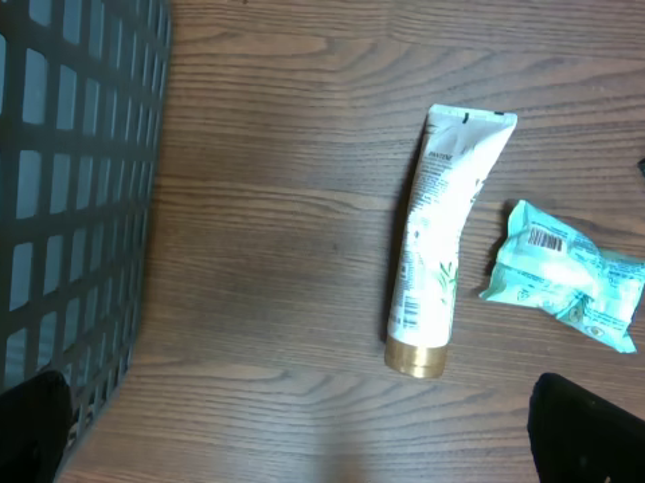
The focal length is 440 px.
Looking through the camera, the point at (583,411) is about 0.078 meters away.
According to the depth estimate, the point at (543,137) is 0.364 meters from the camera.
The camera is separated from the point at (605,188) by 0.370 meters.
